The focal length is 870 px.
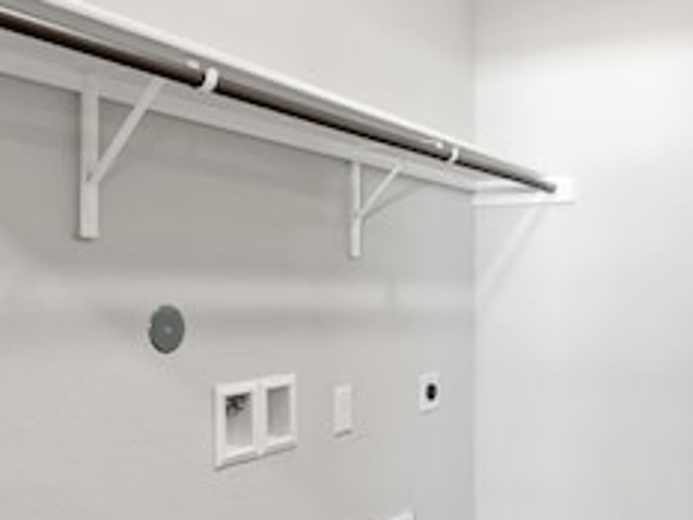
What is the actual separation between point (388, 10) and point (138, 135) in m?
1.12

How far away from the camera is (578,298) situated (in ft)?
9.28

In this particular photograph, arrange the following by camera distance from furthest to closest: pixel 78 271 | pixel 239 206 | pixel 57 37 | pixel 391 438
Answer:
pixel 391 438
pixel 239 206
pixel 78 271
pixel 57 37

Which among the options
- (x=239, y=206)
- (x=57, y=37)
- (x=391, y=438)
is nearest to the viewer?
(x=57, y=37)

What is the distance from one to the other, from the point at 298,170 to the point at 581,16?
128cm

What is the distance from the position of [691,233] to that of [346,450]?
4.18 feet

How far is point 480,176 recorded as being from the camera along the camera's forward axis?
2.86m

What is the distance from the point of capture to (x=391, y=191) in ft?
8.28

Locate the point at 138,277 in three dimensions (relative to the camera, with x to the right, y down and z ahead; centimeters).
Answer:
(-39, 4, 173)

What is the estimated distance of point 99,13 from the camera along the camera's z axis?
4.75 ft

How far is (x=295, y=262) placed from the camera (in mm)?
2160

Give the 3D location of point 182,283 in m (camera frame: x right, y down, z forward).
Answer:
(-0.33, 0.05, 1.83)

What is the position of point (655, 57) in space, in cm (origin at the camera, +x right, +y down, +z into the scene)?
(100, -65, 272)

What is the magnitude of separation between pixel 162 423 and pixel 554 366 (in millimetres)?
1536

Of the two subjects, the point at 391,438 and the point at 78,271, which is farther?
the point at 391,438

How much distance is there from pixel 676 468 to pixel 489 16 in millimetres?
1664

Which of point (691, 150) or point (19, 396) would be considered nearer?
point (19, 396)

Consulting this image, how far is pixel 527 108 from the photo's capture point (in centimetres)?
295

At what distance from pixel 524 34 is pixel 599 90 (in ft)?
1.14

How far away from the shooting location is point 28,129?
1555 millimetres

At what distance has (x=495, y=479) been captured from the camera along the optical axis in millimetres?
2969

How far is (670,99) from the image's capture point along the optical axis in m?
2.68

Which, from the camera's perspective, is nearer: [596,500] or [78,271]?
[78,271]
